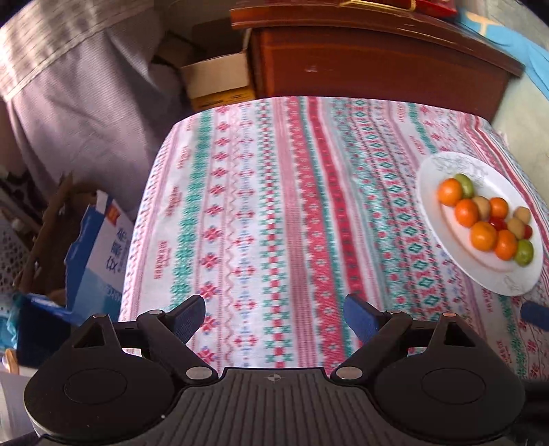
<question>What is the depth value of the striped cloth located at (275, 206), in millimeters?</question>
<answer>Approx. 262 millimeters.</answer>
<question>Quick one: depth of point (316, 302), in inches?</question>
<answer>Approx. 8.2 inches.</answer>
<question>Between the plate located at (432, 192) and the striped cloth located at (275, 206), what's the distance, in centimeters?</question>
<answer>Approx. 18.3 centimeters.</answer>
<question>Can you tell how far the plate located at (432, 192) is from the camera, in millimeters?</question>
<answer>Approx. 252 millimeters.</answer>
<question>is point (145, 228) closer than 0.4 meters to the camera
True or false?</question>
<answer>True.</answer>
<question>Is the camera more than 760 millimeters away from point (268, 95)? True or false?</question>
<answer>False.</answer>
